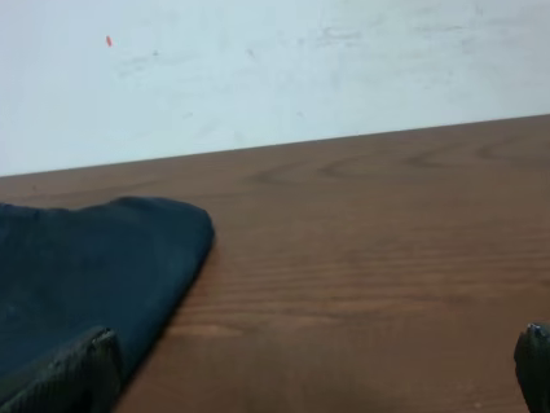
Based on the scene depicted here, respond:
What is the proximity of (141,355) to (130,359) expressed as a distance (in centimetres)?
1.7

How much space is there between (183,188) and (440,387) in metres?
0.39

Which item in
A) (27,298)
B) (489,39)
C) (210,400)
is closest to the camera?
(210,400)

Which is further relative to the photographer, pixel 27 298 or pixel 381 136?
pixel 381 136

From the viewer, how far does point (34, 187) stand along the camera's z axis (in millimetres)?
607

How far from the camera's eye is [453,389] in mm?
256

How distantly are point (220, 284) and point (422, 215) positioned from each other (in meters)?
0.21

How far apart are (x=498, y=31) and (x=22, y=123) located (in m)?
0.67

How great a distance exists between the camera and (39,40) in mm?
562

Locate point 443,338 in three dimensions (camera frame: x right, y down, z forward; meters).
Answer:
(0.120, 0.094, 0.290)

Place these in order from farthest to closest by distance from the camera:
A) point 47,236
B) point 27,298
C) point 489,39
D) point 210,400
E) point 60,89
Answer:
point 60,89 → point 489,39 → point 47,236 → point 27,298 → point 210,400

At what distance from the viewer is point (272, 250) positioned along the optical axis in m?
0.41

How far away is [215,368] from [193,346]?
0.03 m

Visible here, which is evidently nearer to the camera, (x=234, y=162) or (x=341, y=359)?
(x=341, y=359)

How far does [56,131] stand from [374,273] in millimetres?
500

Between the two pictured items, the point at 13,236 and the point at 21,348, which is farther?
the point at 13,236

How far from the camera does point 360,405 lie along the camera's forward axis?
10.18 inches

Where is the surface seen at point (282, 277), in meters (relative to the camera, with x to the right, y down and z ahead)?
(0.008, 0.062, 0.372)

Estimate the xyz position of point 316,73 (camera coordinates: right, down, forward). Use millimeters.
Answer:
(58, -184, 572)

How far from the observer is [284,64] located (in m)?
0.57

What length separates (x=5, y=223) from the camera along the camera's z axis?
1.463ft

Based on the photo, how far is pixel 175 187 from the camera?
0.55 metres

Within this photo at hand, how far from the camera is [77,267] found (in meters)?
0.37
